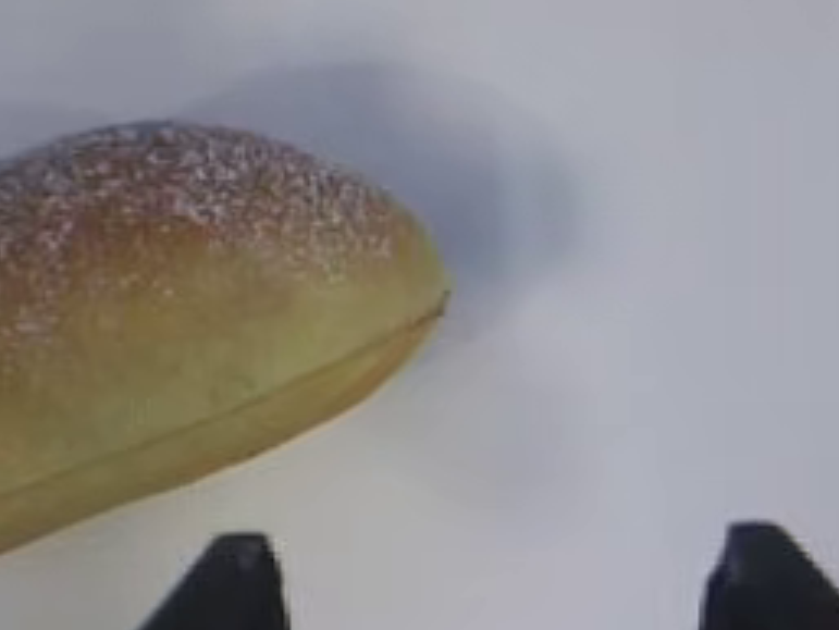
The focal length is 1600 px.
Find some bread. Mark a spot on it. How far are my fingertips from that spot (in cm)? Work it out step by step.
Where the fingertips would meet: pixel (485, 575), depth ≈ 12.1 cm
Bread: pixel (96, 344), depth ≈ 25.1 cm
Ahead = object depth − fingertip depth = 25.1 − 12.1 = 13.0 cm
Right of the fingertips ≈ -6.2 cm
Down from the fingertips ≈ -0.9 cm
Total distance = √(ahead² + right² + down²) = √(13.0² + (-6.2)² + (-0.9)²) = 14.4 cm
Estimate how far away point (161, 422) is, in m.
0.257
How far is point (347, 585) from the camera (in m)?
0.310
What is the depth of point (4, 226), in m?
0.250
